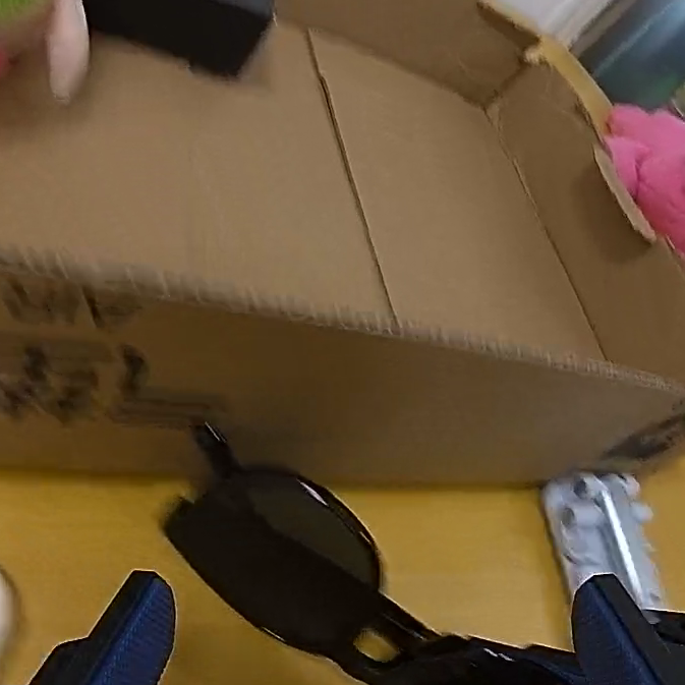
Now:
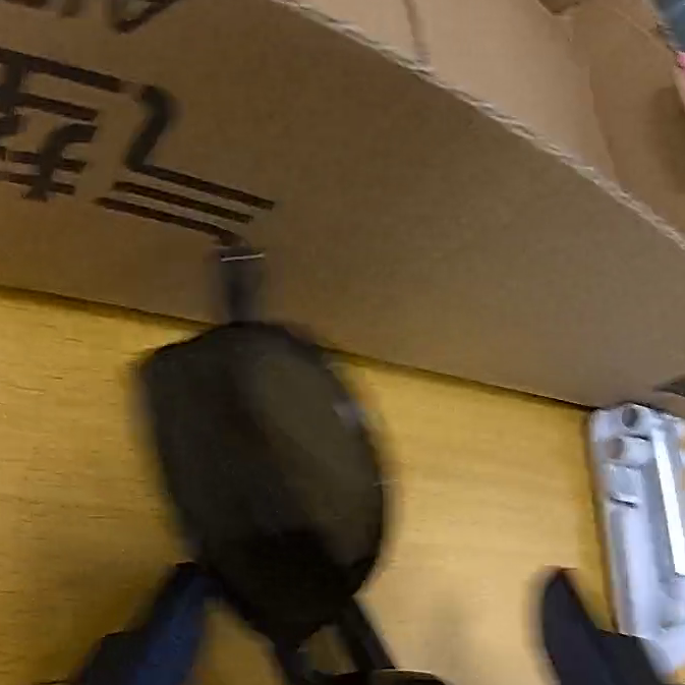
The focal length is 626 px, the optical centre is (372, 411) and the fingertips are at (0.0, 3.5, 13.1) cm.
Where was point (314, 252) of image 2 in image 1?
[282, 420]
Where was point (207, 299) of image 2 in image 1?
[209, 463]
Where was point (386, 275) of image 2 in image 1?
[342, 425]
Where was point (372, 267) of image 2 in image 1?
[323, 429]
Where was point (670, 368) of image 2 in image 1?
[605, 440]
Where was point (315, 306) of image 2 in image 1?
[294, 452]
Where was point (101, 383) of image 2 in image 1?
[141, 537]
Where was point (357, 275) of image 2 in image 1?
[320, 428]
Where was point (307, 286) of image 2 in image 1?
[284, 440]
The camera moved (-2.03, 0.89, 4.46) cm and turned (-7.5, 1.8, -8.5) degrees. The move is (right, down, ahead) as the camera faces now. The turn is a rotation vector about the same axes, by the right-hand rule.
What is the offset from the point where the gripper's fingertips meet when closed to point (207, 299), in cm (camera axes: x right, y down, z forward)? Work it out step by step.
In image 1: (209, 463)
Lens distortion: too large to triangulate
Depth by eye ≈ 13.0 cm
Right of the camera ≈ -3.6 cm
Down from the camera ≈ -2.4 cm
From the fingertips = (right, down, depth) - fingertips = (-3.6, -2.4, 13.0) - (0.0, 3.5, 13.1) = (-3.6, -5.9, -0.1) cm
Between the fingers? no
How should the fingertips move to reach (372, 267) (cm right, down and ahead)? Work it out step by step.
In image 1: (323, 429)
Lens distortion: small
With the camera's turn undone = (323, 429) rotated by (7.5, -1.8, 8.5) degrees = (307, 338)
Shift in y = 338 - 267 = 71 px
Pixels from centre = 338 - 411 = -73 px
Depth = (focal length × move down - pixels from centre × move ahead) / shift = (626 × 0.89 - (-73) × 4.46) / 71 = (557.14 - (-325.58)) / 71 = 882.72 / 71 = 12.4 cm
Right of the camera = (x - centre x) × depth / focal length = (372 - 372) × 12.4 / 626 = 0.0 cm
Down from the camera = (y - centre y) × depth / focal length = (267 - 411) × 12.4 / 626 = -2.9 cm
From the fingertips = (right, down, depth) - fingertips = (0.0, -2.9, 12.4) - (0.0, 3.5, 13.1) = (0.0, -6.4, -0.7) cm
Between the fingers? no
